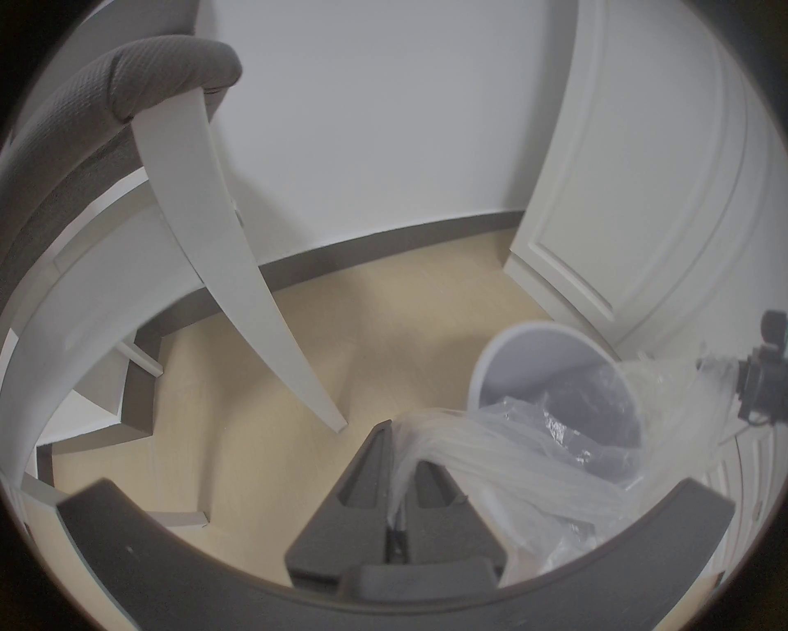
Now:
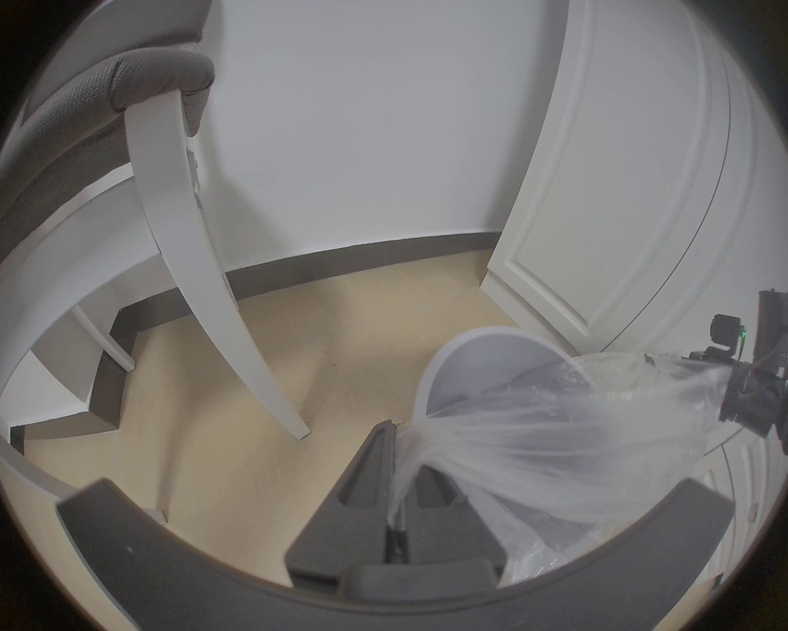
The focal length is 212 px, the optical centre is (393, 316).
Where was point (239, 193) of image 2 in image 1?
[254, 189]
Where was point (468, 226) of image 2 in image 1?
[488, 206]
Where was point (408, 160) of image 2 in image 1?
[426, 142]
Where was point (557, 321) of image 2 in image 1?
[582, 305]
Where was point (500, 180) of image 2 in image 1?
[519, 158]
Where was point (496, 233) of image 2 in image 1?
[517, 213]
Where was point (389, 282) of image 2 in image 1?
[411, 268]
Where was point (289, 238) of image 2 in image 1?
[309, 231]
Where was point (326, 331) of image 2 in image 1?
[354, 323]
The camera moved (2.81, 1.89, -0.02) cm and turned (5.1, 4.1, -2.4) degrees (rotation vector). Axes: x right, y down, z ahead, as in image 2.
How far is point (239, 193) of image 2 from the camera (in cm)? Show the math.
In image 1: (254, 189)
Lens distortion: too large to triangulate
Estimated depth: about 34.7 cm
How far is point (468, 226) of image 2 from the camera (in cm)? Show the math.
In image 1: (488, 206)
Lens distortion: too large to triangulate
Estimated depth: about 75.6 cm
